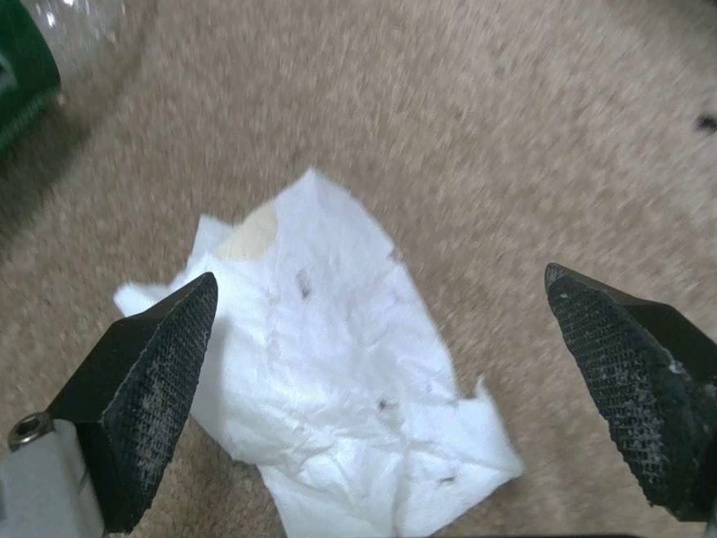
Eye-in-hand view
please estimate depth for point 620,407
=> About 9.4 centimetres
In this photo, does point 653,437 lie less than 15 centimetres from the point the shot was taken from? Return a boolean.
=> True
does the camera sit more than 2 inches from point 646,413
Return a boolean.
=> True
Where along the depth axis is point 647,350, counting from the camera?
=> About 8.6 centimetres
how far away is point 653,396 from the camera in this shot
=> About 8.4 centimetres
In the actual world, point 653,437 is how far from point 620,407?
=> About 1.0 centimetres
